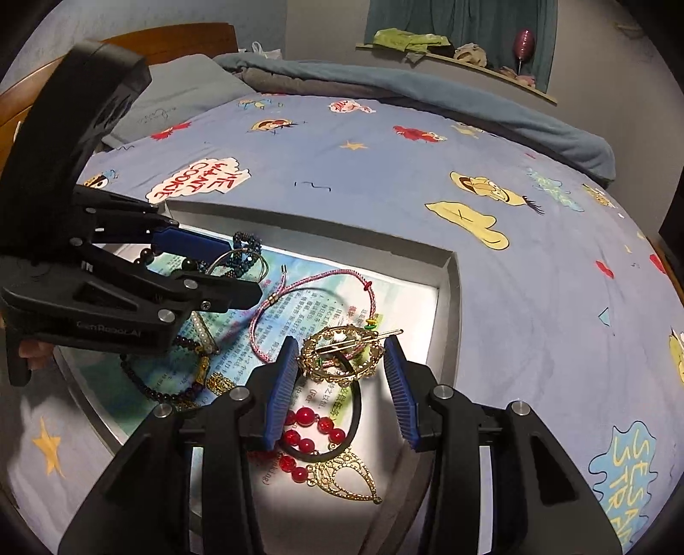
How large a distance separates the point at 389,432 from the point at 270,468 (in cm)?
6.1

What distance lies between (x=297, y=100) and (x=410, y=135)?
1.543ft

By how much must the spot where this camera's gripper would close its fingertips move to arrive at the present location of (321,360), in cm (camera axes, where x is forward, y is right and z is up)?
(0.9, -1.1, -0.7)

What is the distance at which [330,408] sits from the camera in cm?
12.4

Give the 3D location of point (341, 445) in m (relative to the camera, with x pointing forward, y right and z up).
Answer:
(0.106, 0.001, -0.078)

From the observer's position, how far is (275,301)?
0.175 meters

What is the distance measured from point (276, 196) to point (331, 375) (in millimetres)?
221

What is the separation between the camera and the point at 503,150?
1.789ft

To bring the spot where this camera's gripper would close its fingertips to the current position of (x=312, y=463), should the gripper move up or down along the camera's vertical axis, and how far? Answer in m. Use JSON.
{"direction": "down", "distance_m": 0.050}

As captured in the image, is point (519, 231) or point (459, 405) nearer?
point (459, 405)

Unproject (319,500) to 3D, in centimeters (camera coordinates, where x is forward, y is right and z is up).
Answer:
(8.8, -0.9, -10.0)

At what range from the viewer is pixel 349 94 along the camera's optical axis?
822 millimetres

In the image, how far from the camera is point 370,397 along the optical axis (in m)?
0.128

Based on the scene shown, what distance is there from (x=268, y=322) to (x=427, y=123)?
0.735 metres

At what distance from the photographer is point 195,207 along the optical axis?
225 mm

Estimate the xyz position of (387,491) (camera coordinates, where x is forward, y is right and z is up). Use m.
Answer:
(0.090, 0.022, -0.097)

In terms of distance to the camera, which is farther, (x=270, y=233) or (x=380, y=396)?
(x=270, y=233)

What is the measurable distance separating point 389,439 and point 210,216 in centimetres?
23.1

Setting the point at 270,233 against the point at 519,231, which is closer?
the point at 270,233

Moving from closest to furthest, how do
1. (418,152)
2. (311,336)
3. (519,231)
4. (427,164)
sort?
(311,336) → (519,231) → (427,164) → (418,152)

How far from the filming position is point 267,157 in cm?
37.8

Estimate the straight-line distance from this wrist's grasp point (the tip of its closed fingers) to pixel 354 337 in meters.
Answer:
0.018

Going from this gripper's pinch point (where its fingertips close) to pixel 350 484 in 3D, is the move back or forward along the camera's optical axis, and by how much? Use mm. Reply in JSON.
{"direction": "back", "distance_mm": 35}

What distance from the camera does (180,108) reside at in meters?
0.607

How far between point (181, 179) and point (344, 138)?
0.309 metres

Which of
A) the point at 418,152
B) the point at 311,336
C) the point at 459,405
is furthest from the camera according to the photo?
the point at 418,152

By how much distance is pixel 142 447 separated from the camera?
0.047 meters
